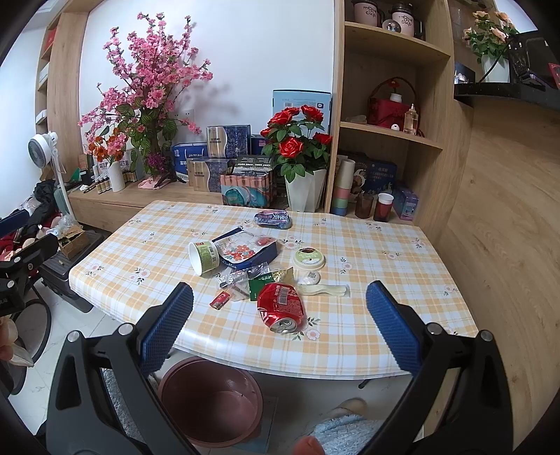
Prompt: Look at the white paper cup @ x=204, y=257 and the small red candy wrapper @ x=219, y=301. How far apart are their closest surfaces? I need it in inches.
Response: Approx. 2.6 inches

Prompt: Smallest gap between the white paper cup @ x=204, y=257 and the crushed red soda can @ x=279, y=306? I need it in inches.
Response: Approx. 5.9 inches

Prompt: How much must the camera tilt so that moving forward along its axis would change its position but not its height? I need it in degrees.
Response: Approx. 32°

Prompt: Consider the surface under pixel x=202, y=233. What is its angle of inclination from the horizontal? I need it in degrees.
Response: Approx. 0°

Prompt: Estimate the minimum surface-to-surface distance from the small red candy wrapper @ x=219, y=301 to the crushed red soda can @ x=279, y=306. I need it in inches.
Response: Approx. 3.1 inches

